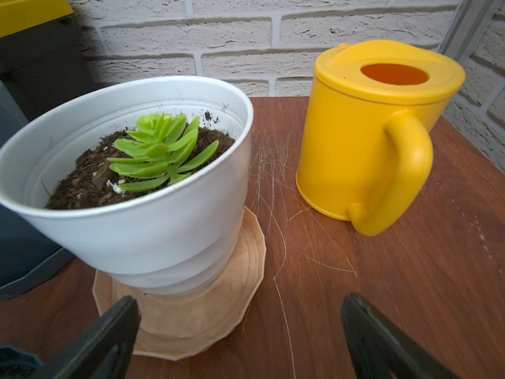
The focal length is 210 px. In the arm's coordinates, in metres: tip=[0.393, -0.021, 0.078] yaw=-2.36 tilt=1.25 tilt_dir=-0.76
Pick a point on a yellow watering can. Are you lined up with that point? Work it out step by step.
Yellow watering can: at (385, 86)
Spot straight below the gripper: (251, 344)
Gap right in the picture ≈ 0.092 m
Gap up in the picture ≈ 0.104 m
Picture right, in the arm's axes = (cos(yaw), sin(yaw)) = (cos(-2.36), sin(-2.36)) = (-0.710, -0.704)
Picture up, in the arm's axes = (-sin(yaw), cos(yaw)) = (0.704, -0.710)
Move = gap right × picture right + gap up × picture up = 0.092 × (-0.710, -0.704) + 0.104 × (0.704, -0.710) = (0.008, -0.139) m
Goal = tip + move = (0.393, -0.021) + (0.008, -0.139) = (0.401, -0.160) m
Length of the move = √(0.008² + (-0.139)²) = 0.139 m
Lined up (within 0.02 m)? 0.139 ≥ 0.02, so no
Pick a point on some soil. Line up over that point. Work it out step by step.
Soil: at (82, 191)
Spot straight below the gripper: (251, 344)
Gap right in the picture ≈ -0.086 m
Gap up in the picture ≈ 0.048 m
Picture right, in the arm's axes = (cos(yaw), sin(yaw)) = (cos(-2.36), sin(-2.36)) = (-0.710, -0.704)
Picture up, in the arm's axes = (-sin(yaw), cos(yaw)) = (0.704, -0.710)
Move = gap right × picture right + gap up × picture up = -0.086 × (-0.710, -0.704) + 0.048 × (0.704, -0.710) = (0.095, 0.026) m
Goal = tip + move = (0.393, -0.021) + (0.095, 0.026) = (0.488, 0.005) m
Length of the move = √(0.095² + 0.026²) = 0.098 m
Already lined up (within 0.02 m)? 0.098 ≥ 0.02, so no
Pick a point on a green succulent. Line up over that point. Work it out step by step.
Green succulent: at (160, 147)
Spot straight below the gripper: (251, 344)
Gap right in the picture ≈ -0.041 m
Gap up in the picture ≈ 0.062 m
Picture right, in the arm's axes = (cos(yaw), sin(yaw)) = (cos(-2.36), sin(-2.36)) = (-0.710, -0.704)
Picture up, in the arm's axes = (-sin(yaw), cos(yaw)) = (0.704, -0.710)
Move = gap right × picture right + gap up × picture up = -0.041 × (-0.710, -0.704) + 0.062 × (0.704, -0.710) = (0.073, -0.015) m
Goal = tip + move = (0.393, -0.021) + (0.073, -0.015) = (0.466, -0.036) m
Length of the move = √(0.073² + (-0.015)²) = 0.075 m
Already lined up (within 0.02 m)? 0.075 ≥ 0.02, so no
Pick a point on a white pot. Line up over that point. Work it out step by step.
White pot: at (160, 240)
Spot straight below the gripper: (251, 344)
Gap right in the picture ≈ -0.031 m
Gap up in the picture ≈ 0.015 m
Picture right, in the arm's axes = (cos(yaw), sin(yaw)) = (cos(-2.36), sin(-2.36)) = (-0.710, -0.704)
Picture up, in the arm's axes = (-sin(yaw), cos(yaw)) = (0.704, -0.710)
Move = gap right × picture right + gap up × picture up = -0.031 × (-0.710, -0.704) + 0.015 × (0.704, -0.710) = (0.033, 0.011) m
Goal = tip + move = (0.393, -0.021) + (0.033, 0.011) = (0.426, -0.010) m
Length of the move = √(0.033² + 0.011²) = 0.035 m
Already lined up (within 0.02 m)? 0.035 ≥ 0.02, so no
